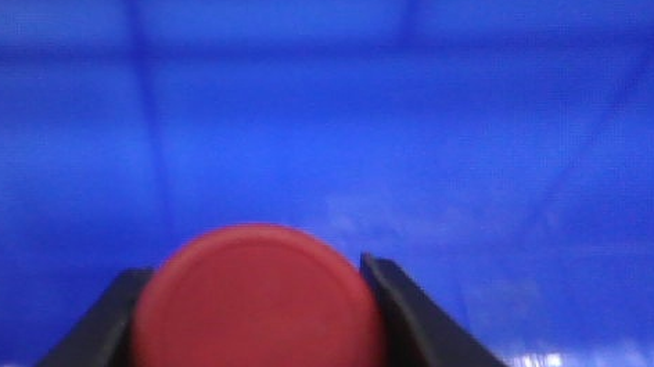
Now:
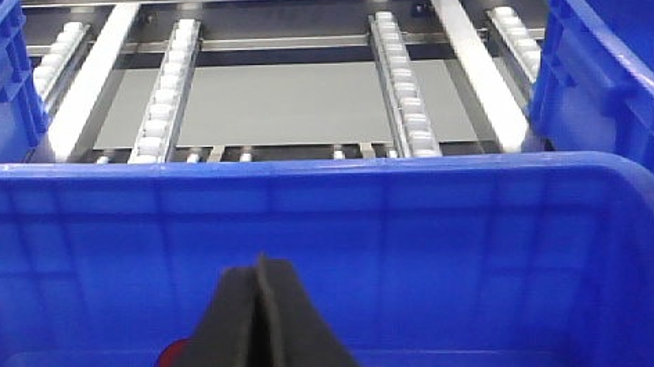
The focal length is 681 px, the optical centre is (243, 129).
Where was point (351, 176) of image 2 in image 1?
out of view
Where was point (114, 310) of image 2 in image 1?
[44, 219]
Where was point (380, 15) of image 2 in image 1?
out of view
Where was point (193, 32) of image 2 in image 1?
out of view
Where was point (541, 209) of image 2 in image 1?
out of view
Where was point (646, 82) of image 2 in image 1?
out of view
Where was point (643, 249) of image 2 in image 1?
out of view
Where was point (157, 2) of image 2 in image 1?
out of view
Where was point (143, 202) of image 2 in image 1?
[95, 21]
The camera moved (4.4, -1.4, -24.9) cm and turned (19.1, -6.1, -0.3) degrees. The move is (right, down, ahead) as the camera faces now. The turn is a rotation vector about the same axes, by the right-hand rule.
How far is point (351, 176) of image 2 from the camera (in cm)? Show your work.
Match in image 1: out of view, so can't triangulate
Depth by eye ≈ 40.6 cm
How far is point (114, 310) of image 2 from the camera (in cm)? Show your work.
Match in image 1: (44, 219)
Lens distortion: small
Corrected for the turn = (44, 219) rotated by (-19.1, 6.1, 0.3) degrees = (103, 464)
Shift in y = 464 − 310 = 154 px
Pixels from centre = 464 − 129 = 335 px
Depth = (focal length × move down − pixels from centre × move ahead) ÷ shift = (681 × (-1.4) − 335 × (-24.9)) ÷ 154 = (-953.4 − (-8341.5)) ÷ 154 = 7388.1 ÷ 154 = 48.0 cm
